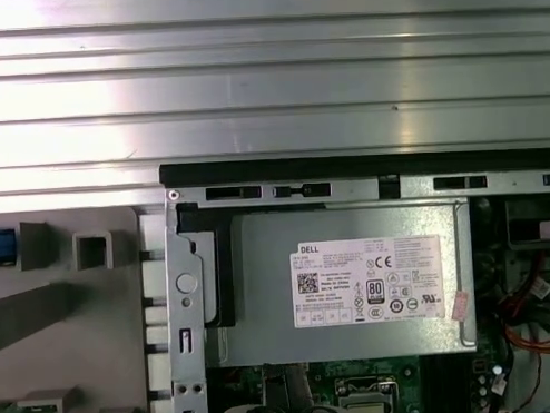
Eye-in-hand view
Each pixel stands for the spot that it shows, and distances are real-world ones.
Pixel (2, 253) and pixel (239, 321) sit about 203 mm from each other.
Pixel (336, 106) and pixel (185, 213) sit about 224 mm from each other.
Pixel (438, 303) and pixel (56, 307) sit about 285 mm from each other.
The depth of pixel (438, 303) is 225 mm.
